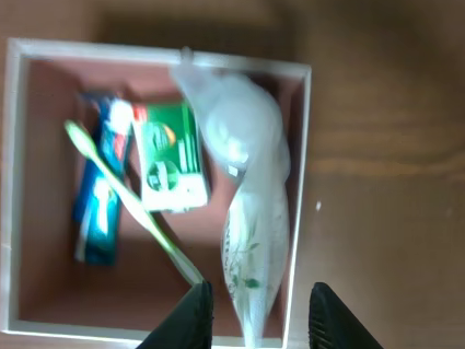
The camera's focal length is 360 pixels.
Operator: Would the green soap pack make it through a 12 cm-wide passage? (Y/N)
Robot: Y
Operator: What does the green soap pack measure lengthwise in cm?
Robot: Around 8.9 cm
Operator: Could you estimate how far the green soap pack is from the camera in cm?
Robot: Around 29.0 cm
